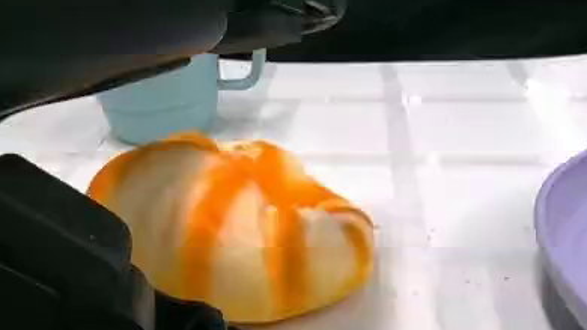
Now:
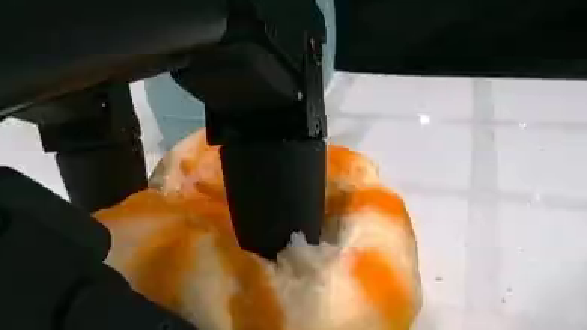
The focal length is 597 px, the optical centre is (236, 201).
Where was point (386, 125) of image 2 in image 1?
[311, 107]
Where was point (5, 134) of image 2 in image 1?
out of view
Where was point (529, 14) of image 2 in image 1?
[419, 4]
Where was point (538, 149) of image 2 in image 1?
[441, 120]
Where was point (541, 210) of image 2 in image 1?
[449, 167]
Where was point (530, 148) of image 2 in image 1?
[434, 119]
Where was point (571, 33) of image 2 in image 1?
[456, 20]
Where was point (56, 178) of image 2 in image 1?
hidden
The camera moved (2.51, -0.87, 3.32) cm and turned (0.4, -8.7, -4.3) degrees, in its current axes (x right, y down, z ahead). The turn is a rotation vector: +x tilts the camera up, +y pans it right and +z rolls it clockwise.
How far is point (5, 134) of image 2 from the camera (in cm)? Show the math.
Match in image 1: out of view, so can't triangulate
Estimated depth ~ 37.8 cm
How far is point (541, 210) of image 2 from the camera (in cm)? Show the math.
Match in image 1: (449, 167)
Lens distortion: small
Corrected for the turn = (449, 167) rotated by (-0.4, 8.7, 4.3) degrees = (560, 190)
Shift in y = 190 - 210 = -20 px
Pixels from centre = 190 - 201 = -11 px
Depth = (focal length * move down - pixels from centre * move ahead) / shift = (597 * (-0.87) - (-11) * 3.32) / (-20) = (-519.39 - (-36.52)) / (-20) = -482.87 / (-20) = 24.1 cm
